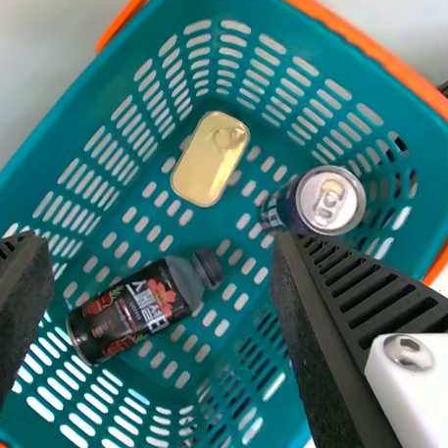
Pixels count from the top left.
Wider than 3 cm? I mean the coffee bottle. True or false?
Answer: true
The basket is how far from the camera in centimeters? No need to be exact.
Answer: 25 cm
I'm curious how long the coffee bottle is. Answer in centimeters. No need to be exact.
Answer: 16 cm
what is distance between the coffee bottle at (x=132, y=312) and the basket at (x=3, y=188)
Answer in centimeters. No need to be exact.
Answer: 18 cm
